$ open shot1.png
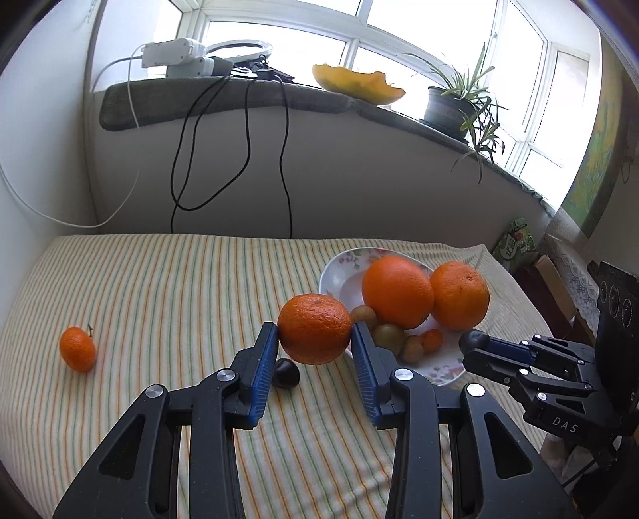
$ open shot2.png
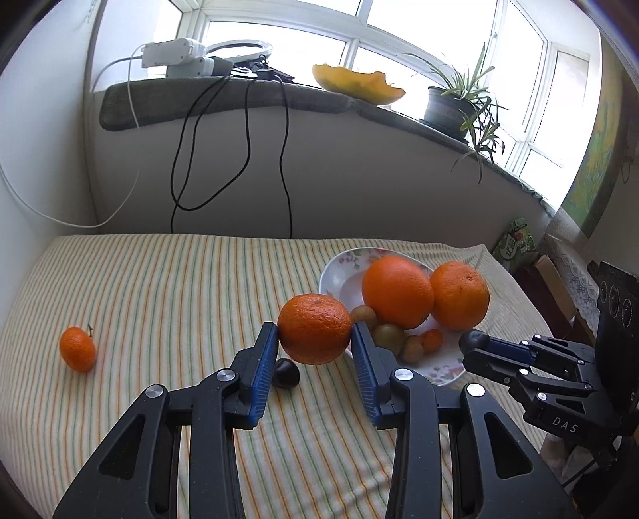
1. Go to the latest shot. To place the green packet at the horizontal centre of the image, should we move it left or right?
left
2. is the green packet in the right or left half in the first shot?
right
